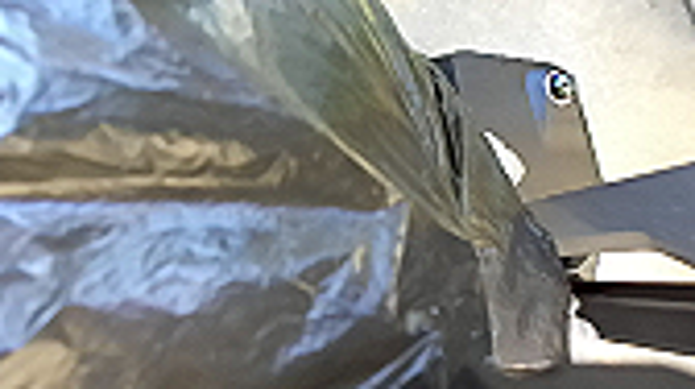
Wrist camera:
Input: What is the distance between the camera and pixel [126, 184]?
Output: about 88 mm
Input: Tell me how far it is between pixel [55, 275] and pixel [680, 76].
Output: about 1599 mm
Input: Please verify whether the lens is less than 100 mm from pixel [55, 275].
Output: yep
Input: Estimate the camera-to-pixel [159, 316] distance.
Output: about 80 mm
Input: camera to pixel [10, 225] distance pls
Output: about 73 mm
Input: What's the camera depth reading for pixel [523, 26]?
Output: about 997 mm
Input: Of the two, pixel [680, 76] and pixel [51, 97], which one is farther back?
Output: pixel [680, 76]
